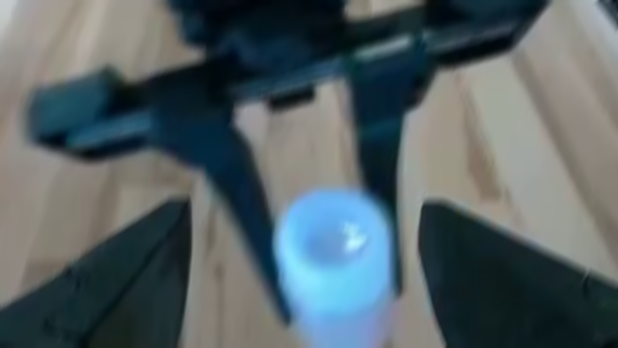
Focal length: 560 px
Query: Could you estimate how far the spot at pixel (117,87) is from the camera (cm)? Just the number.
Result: 19.5
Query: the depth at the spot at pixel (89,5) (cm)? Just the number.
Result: 44.5
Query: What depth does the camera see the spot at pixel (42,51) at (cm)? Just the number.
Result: 40.6
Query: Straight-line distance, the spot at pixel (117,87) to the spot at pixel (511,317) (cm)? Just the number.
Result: 15.8
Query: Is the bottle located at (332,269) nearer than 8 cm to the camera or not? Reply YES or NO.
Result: NO.
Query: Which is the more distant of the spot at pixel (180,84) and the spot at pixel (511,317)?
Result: spot at pixel (180,84)
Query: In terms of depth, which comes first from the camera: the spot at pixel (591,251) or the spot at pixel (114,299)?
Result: spot at pixel (114,299)
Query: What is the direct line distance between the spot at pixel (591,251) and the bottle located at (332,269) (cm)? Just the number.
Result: 20.8
